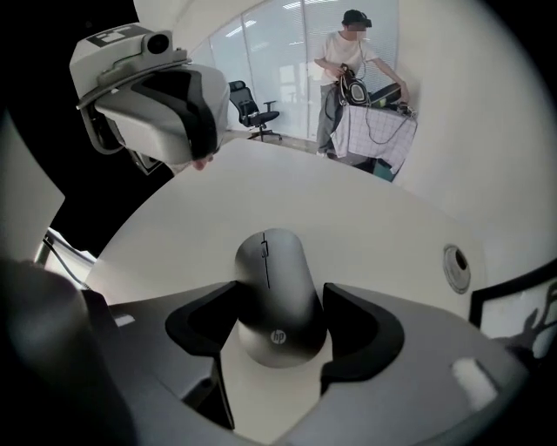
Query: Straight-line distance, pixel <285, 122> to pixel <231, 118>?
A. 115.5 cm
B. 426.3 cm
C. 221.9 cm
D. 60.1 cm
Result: A
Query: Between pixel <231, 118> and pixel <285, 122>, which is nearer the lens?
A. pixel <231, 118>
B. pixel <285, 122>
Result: B
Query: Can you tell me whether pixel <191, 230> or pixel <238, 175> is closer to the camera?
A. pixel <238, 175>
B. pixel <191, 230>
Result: B
